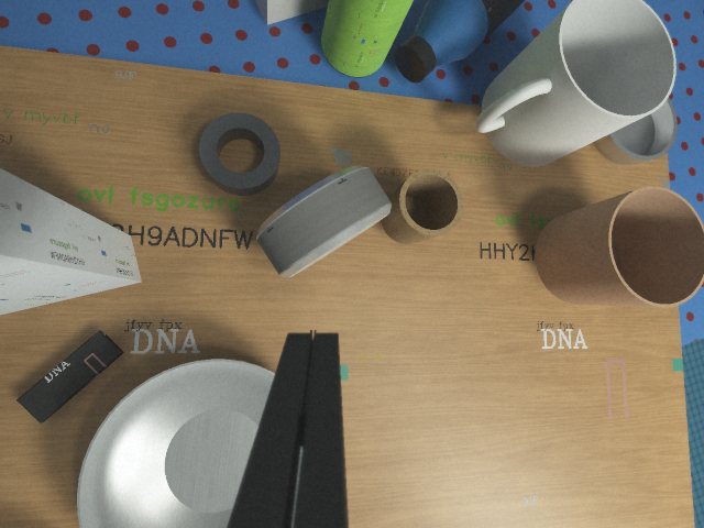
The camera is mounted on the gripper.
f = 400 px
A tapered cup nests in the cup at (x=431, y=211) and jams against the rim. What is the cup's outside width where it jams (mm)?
37 mm
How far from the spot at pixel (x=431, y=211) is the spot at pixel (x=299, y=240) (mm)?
130 mm
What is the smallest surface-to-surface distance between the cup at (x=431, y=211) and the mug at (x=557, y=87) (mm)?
52 mm
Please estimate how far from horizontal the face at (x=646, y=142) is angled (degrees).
1 degree
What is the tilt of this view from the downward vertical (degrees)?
13 degrees
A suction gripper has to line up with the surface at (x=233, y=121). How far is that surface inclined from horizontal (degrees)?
0 degrees
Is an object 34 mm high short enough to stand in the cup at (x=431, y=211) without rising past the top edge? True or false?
true
